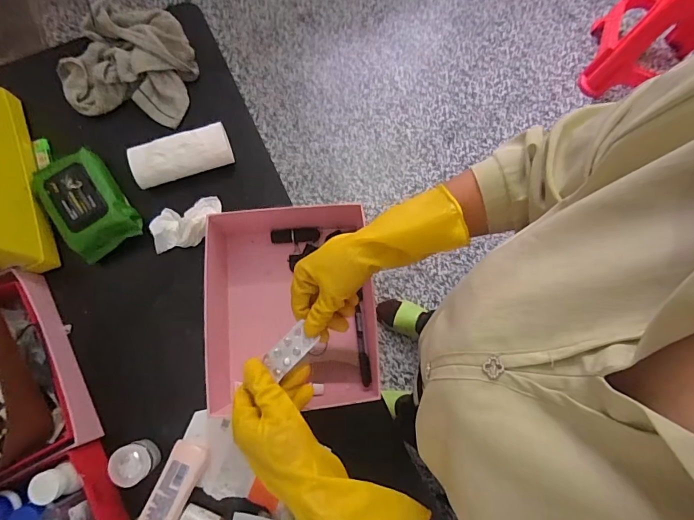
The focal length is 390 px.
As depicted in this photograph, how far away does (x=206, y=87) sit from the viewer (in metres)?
0.66

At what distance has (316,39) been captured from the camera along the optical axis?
4.967 feet

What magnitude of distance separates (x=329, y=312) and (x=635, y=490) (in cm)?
28.0

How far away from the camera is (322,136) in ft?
4.71

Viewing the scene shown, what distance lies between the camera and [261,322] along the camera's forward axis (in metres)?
0.56

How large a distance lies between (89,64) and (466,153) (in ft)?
3.90

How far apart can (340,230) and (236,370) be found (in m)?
0.26

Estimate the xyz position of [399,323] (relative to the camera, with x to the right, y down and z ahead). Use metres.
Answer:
(0.176, 0.213, 1.297)

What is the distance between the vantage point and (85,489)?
468 mm

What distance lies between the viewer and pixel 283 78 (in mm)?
1501

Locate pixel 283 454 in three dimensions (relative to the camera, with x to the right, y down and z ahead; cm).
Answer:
(-5.7, 17.3, 34.5)

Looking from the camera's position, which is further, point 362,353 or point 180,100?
point 180,100

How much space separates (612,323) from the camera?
0.20 metres

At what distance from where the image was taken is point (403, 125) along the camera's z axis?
1.46 m

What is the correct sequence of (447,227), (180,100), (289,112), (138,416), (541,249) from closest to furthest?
(541,249) < (447,227) < (138,416) < (180,100) < (289,112)

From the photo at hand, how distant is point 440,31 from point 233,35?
819 millimetres

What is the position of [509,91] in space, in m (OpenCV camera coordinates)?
(0.626, -0.647, 1.492)

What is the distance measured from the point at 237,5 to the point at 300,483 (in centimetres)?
176.2

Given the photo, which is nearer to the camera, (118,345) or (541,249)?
(541,249)

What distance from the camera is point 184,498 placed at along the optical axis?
19.59 inches

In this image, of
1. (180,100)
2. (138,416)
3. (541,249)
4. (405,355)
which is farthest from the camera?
(405,355)

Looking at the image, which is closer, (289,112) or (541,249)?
(541,249)

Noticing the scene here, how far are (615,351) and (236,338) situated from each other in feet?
1.50
